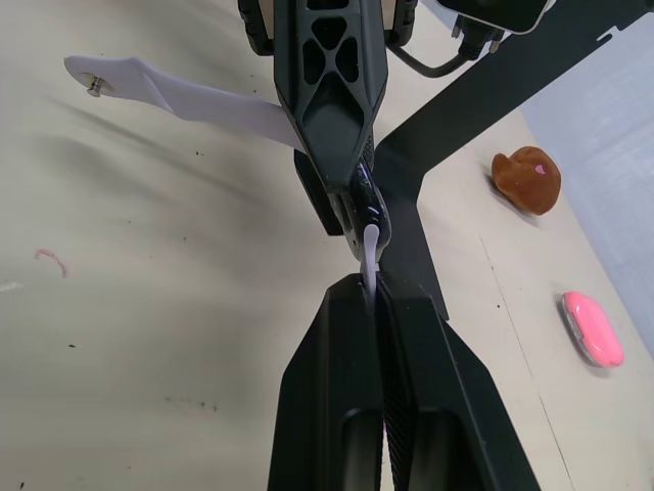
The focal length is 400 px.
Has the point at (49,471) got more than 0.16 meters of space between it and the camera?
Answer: no
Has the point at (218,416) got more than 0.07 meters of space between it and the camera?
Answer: yes
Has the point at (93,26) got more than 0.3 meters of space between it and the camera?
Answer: no
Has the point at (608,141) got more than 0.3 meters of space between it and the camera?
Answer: yes
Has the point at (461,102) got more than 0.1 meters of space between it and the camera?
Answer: yes
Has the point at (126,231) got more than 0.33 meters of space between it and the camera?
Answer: no
